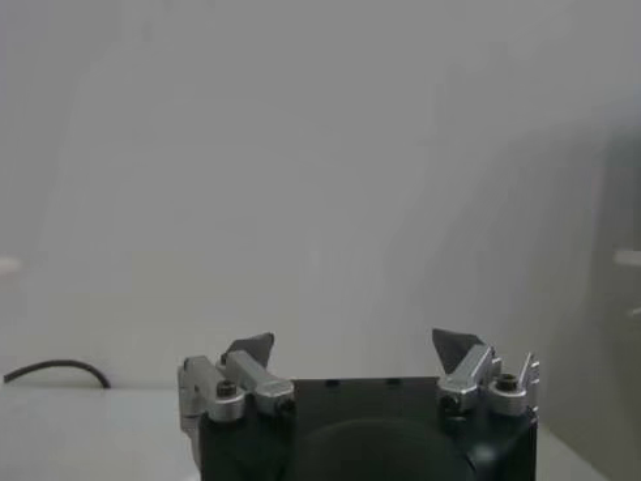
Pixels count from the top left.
How much depth separates the spot at (136, 446) from the spot at (175, 238) in centimeters? Reply in plain English.
Answer: The difference in camera distance, the spot at (175, 238) minus the spot at (136, 446), is 12.7 cm.
Depth estimate for the spot at (614, 384), please. [centimeters] Reply in plain English.
Answer: The range from the camera to the spot at (614, 384) is 61.2 cm.
What's the camera's distance to the spot at (161, 43) in centimeters? Reply in plain English.
Answer: The range from the camera to the spot at (161, 43) is 51.0 cm.
